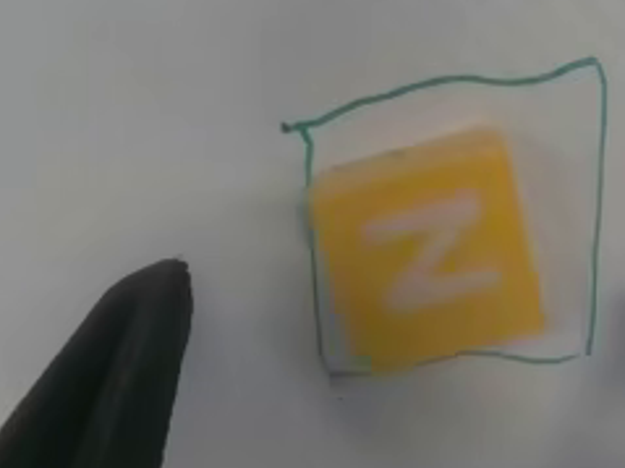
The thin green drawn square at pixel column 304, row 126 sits 133 mm from the camera.
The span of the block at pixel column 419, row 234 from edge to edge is 30 mm.
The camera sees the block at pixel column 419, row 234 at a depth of 125 mm.
